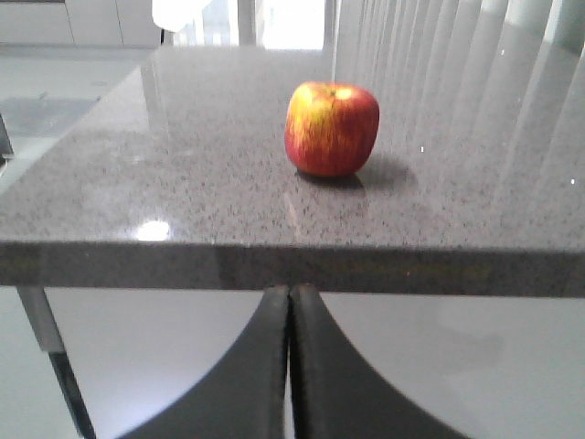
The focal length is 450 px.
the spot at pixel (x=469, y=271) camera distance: 0.29 m
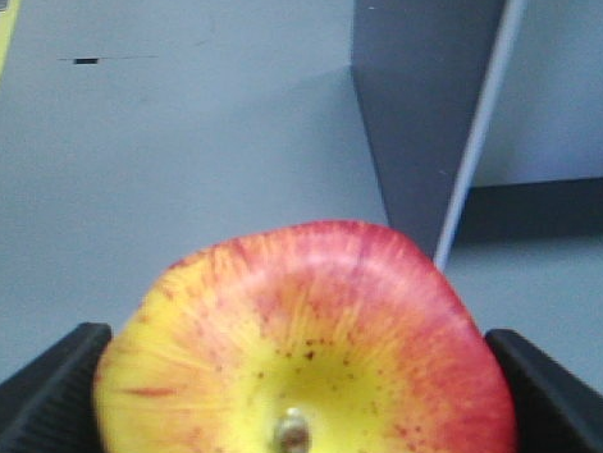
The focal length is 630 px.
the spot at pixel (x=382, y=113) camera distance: 1.38 m
